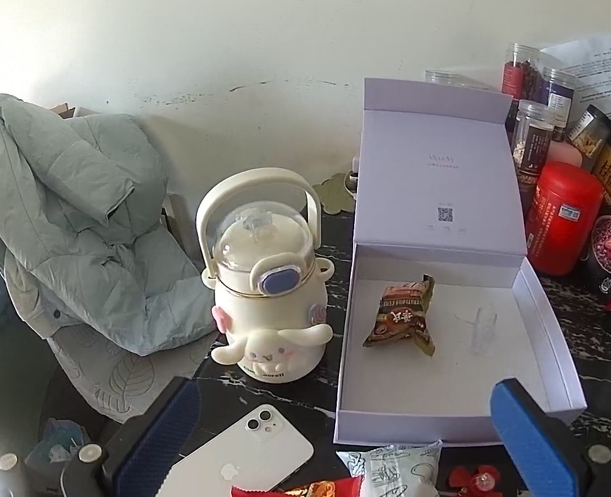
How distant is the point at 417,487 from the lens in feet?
0.612

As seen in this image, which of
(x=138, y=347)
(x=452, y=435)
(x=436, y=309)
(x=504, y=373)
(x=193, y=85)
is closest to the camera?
(x=452, y=435)

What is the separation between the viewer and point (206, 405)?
0.310 m

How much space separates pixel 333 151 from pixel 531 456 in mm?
689

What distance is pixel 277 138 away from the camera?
0.728 m

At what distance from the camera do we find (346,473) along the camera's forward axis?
24.5cm

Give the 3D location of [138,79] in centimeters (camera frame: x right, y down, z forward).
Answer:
(-44.0, -43.9, 74.5)

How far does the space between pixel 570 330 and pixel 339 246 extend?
351mm

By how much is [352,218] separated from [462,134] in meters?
0.226

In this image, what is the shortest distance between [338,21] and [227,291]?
547mm

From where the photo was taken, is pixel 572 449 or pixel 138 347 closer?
pixel 572 449

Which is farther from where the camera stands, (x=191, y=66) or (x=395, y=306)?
(x=191, y=66)

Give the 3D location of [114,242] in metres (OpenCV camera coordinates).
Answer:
(-0.453, -0.022, 0.730)

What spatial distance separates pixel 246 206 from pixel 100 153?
0.605 meters

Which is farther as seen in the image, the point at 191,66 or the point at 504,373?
the point at 191,66

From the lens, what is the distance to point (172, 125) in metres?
0.794

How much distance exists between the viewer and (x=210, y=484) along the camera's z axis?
9.24 inches

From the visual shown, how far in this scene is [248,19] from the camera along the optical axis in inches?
23.20

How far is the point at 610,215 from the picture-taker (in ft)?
1.175

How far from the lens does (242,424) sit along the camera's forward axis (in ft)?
0.929

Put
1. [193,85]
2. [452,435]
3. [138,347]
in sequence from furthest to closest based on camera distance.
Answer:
1. [193,85]
2. [138,347]
3. [452,435]

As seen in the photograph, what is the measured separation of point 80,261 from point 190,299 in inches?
10.47

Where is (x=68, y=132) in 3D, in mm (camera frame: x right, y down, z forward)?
(-548, -272, 626)
